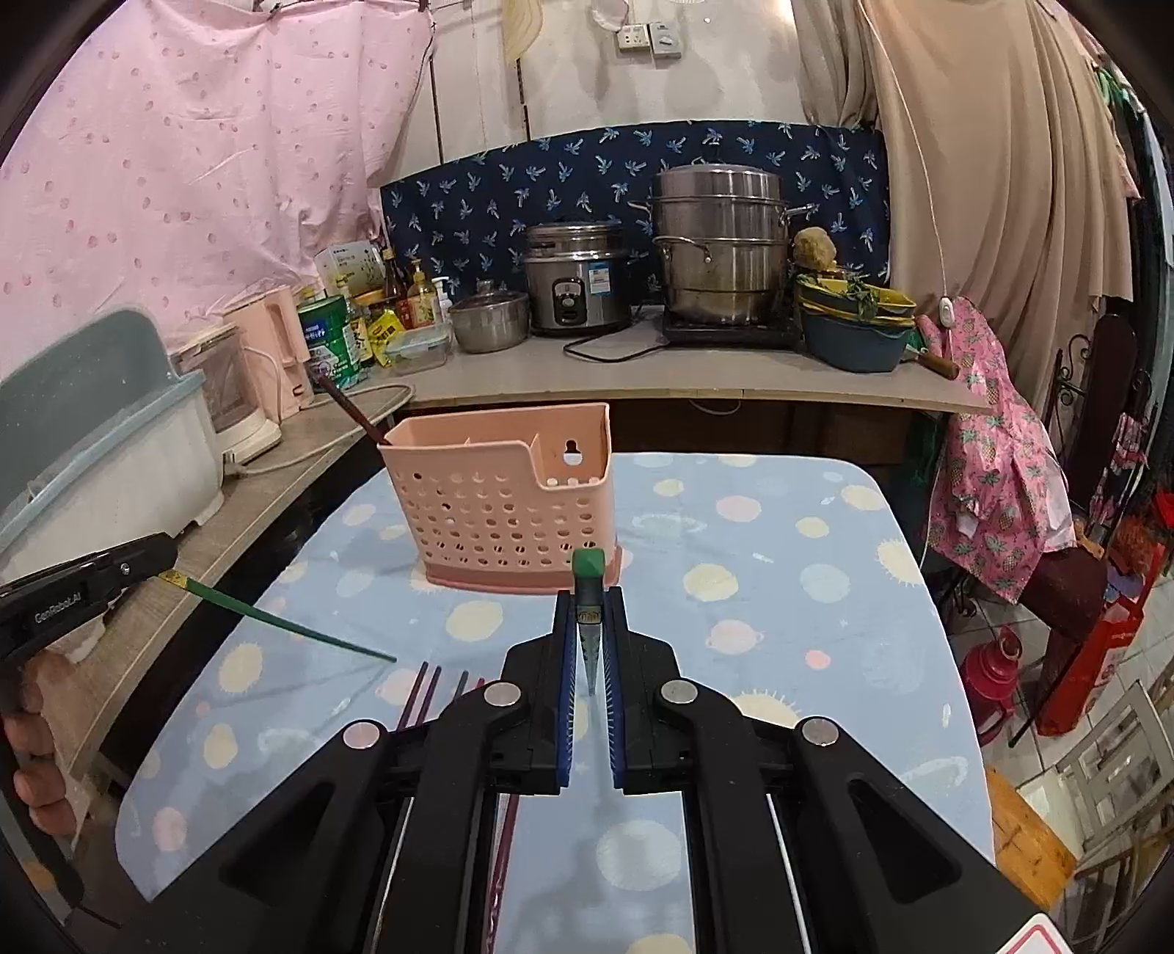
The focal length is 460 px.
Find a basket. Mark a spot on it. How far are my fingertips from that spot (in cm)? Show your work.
Where the fingertips would meet: at (594, 618), depth ≈ 12.9 cm
Basket: at (499, 494), depth ≈ 34.1 cm
Forward = object depth - fingertip depth = 34.1 - 12.9 = 21.2 cm
Right of the fingertips ≈ -7.0 cm
Down from the fingertips ≈ -3.5 cm
Straight-line distance = √(forward² + right² + down²) = √(21.2² + (-7.0)² + (-3.5)²) = 22.6 cm
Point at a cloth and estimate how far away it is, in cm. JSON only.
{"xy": [980, 505], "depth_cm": 65.3}
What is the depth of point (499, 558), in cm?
37.7
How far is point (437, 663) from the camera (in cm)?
33.0
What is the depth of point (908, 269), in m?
0.818
